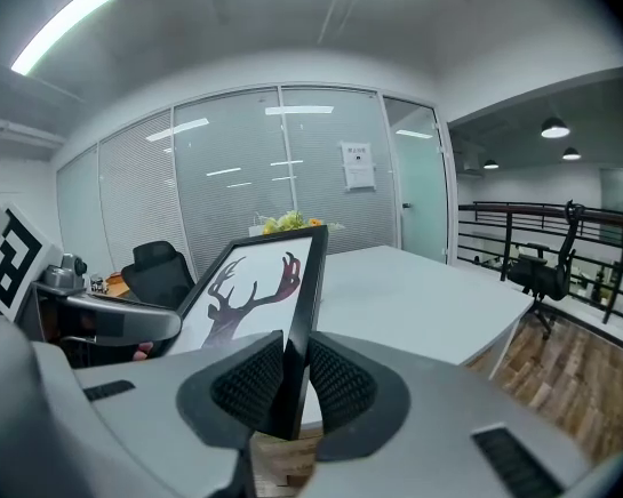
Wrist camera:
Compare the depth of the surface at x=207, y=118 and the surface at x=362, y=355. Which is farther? the surface at x=207, y=118
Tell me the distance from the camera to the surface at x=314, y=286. 137 mm
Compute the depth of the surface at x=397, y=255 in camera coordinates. 1054 mm
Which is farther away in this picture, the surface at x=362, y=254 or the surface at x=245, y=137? the surface at x=245, y=137
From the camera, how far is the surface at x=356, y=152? 1635 mm
